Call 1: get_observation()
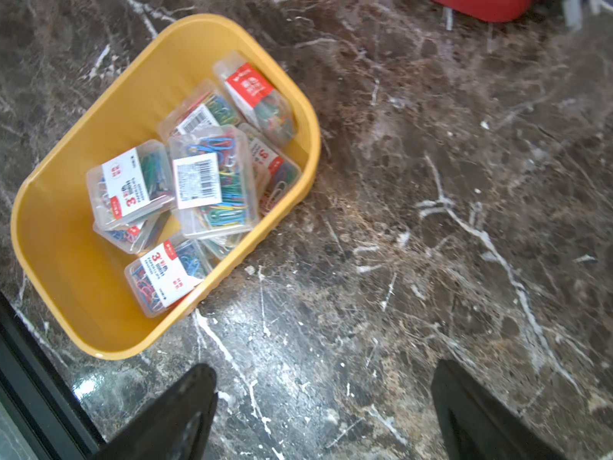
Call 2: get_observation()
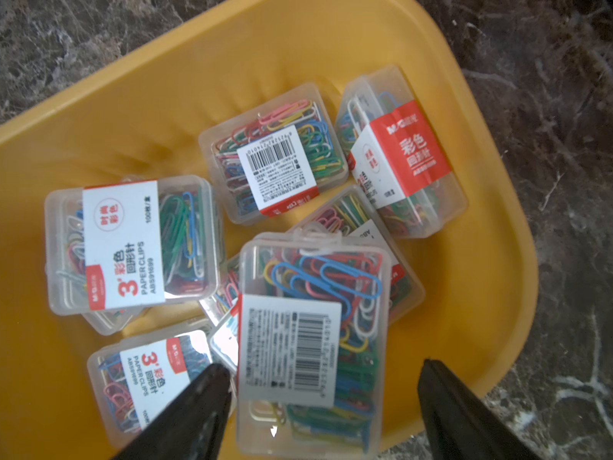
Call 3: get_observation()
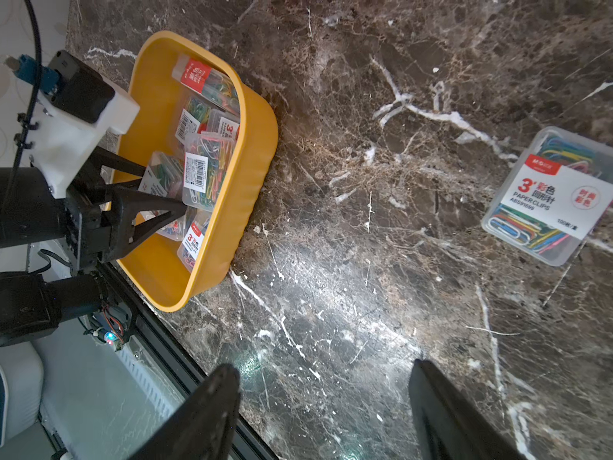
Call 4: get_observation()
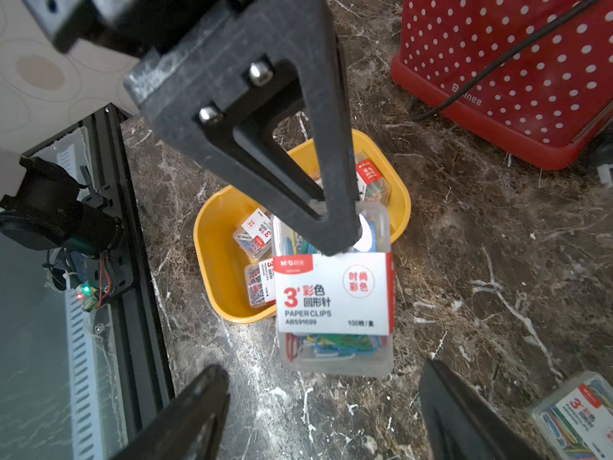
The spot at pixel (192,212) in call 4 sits 42.3 cm from the camera.
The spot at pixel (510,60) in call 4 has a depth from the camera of 25.1 cm.
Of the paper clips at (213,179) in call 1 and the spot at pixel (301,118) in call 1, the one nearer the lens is the paper clips at (213,179) in call 1.
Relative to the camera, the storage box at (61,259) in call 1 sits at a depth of 23.5 cm.
